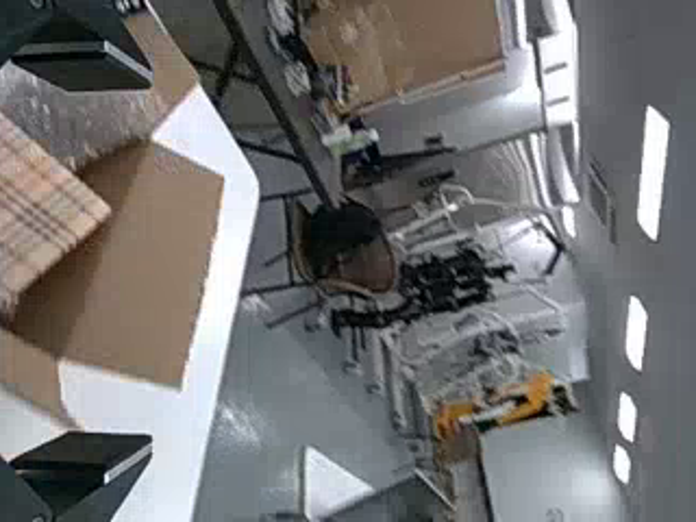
Could you estimate how far the spot at pixel [301, 396] is from the camera? [metres] Leave out the unit.
Answer:
2.82
Looking at this photo, would you say the spot at pixel [688, 153] is nearer to the camera than the spot at pixel [253, 479]? Reply YES or NO.
Answer:
NO
5 m — is the spot at pixel [309, 222] closer than that to the camera? Reply YES or NO.
Answer:
YES
If I'm looking through this camera, how far away is the spot at pixel [684, 301]? [metres] Leave out the unit.
Answer:
3.82
Which one is more distant from the lens: the spot at pixel [349, 375] or the spot at pixel [264, 253]?
Answer:
spot at pixel [349, 375]
